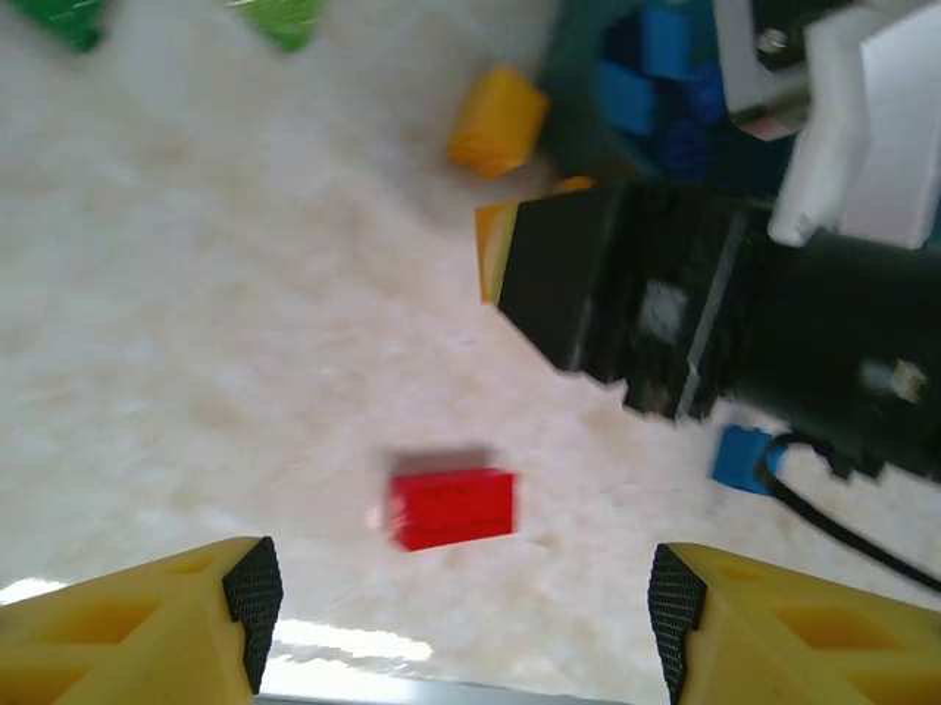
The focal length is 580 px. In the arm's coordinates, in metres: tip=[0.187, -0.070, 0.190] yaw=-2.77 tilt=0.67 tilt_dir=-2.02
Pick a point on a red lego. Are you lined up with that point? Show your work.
Red lego: pixel (452, 507)
Where the gripper would land if lowered vertically: (252, 427)
Error right in the image ≈ 0.090 m
Error up in the image ≈ -0.042 m
Image right, in the arm's axes = (cos(yaw), sin(yaw)) = (cos(-2.77), sin(-2.77)) = (-0.932, -0.363)
Image up, in the arm's axes = (-sin(yaw), cos(yaw)) = (0.363, -0.932)
Move = error right · image right + error up · image up = 0.090 · (-0.932, -0.363) + (-0.042) · (0.363, -0.932) = (-0.099, 0.006) m
Target = tip + move = (0.187, -0.070) + (-0.099, 0.006) = (0.088, -0.064) m
Length of the move = √((-0.099)² + 0.006²) = 0.099 m
Lined up (within 0.02 m)? 0.099 ≥ 0.02, so no
